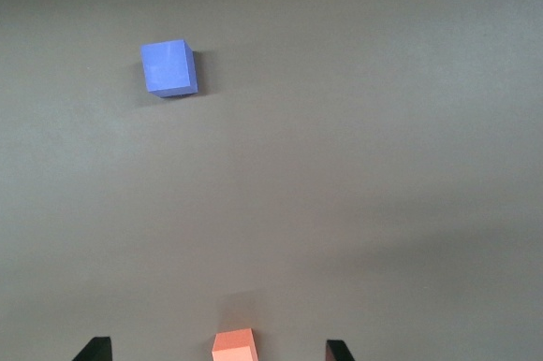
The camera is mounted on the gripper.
<question>Reading the image line by line, starting at the top like a page of text, which of the blue block near (169,68) or the cube near (234,349) comes earlier?</question>
<answer>The blue block.</answer>
<question>Suppose the image is cut in two down the middle and only the right piece is saved. Is the blue block near (169,68) in the saved piece?</question>
<answer>No.</answer>
